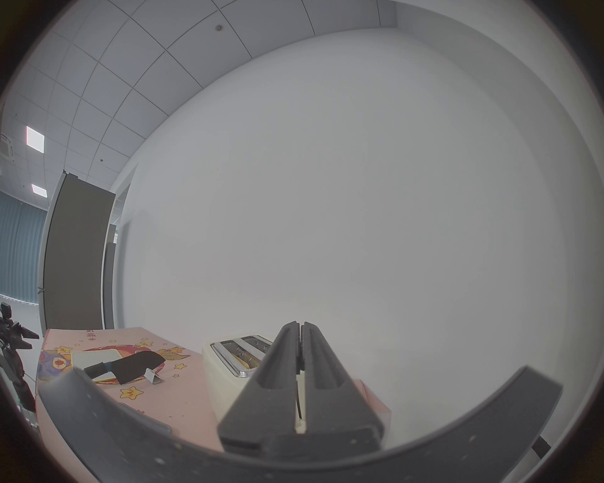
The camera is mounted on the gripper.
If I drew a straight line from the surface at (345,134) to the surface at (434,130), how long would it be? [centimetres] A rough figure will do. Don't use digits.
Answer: thirty centimetres
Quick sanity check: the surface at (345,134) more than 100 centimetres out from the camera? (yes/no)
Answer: no
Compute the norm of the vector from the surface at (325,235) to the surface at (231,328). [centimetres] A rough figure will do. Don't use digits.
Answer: forty-one centimetres
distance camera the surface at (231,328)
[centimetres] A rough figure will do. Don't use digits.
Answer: forty-five centimetres
